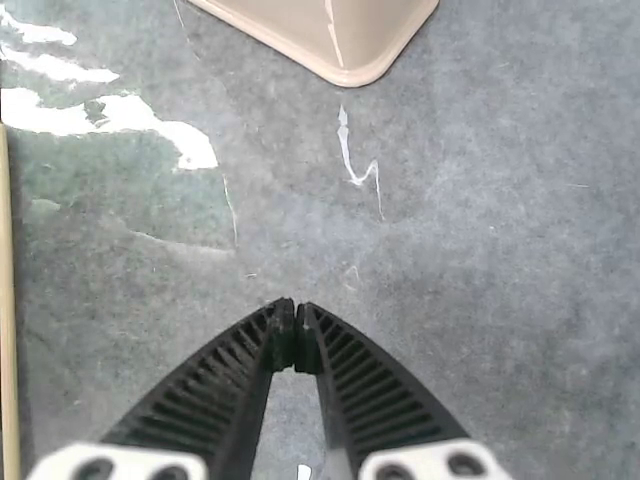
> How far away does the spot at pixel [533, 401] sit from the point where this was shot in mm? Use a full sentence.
Along the camera's viewing axis, the spot at pixel [533, 401] is 160 mm out.
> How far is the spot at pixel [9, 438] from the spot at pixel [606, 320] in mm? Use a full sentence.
A string stretched from the spot at pixel [9, 438] to the spot at pixel [606, 320] would measure 235 mm.
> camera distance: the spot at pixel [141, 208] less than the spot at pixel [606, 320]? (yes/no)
no
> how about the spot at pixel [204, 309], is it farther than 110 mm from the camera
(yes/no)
yes
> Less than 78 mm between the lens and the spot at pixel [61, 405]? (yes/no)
no
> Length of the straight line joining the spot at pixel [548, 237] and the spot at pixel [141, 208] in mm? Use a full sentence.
The vector from the spot at pixel [548, 237] to the spot at pixel [141, 208] has a length of 173 mm.
